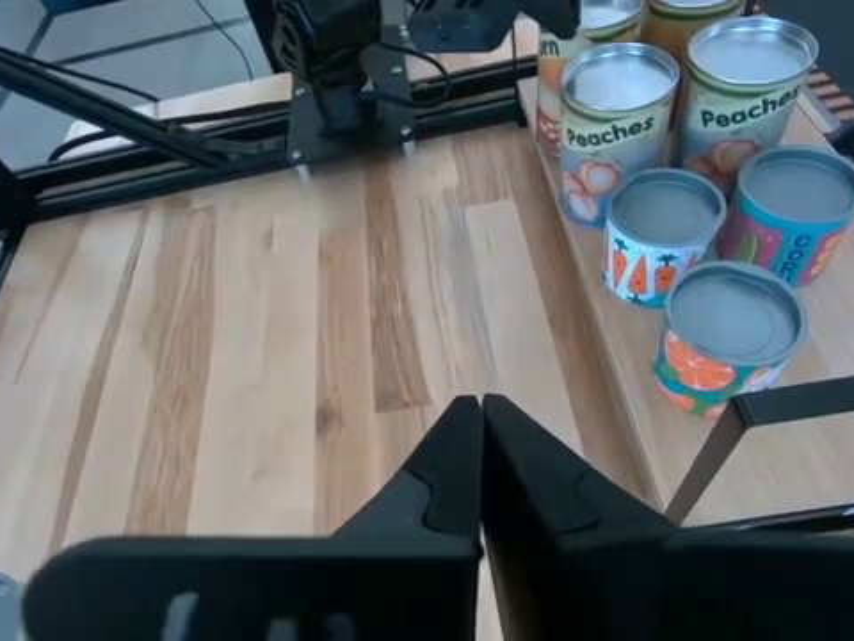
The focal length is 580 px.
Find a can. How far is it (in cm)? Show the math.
Position in the image: (735, 332)
Edge pixels: (676, 405), (767, 271)
Span in the image = √((767 − 676)² + (405 − 271)²) = 162 px
Actual span ≈ 8.4 cm
Distance = focal length × actual span / span in the image = 580 × 8.4 / 162 = 30.1 cm
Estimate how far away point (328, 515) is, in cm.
36.9
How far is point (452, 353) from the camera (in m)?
0.42
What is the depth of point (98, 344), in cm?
49.0
